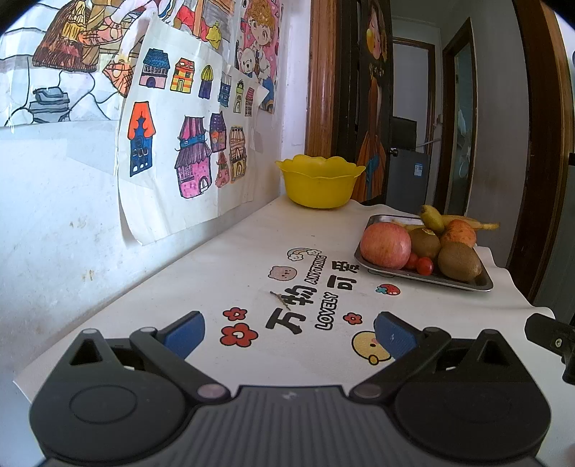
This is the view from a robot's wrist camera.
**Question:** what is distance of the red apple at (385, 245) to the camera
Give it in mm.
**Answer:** Around 314 millimetres.

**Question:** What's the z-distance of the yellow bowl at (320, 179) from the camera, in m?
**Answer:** About 0.566 metres from the camera.

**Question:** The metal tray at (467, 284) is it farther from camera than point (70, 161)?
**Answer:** Yes

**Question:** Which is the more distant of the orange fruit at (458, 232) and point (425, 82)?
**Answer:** I think point (425, 82).

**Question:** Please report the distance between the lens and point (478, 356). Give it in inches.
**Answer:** It's roughly 2.5 inches from the lens.

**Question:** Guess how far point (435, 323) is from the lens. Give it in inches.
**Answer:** 9.1 inches from the camera.

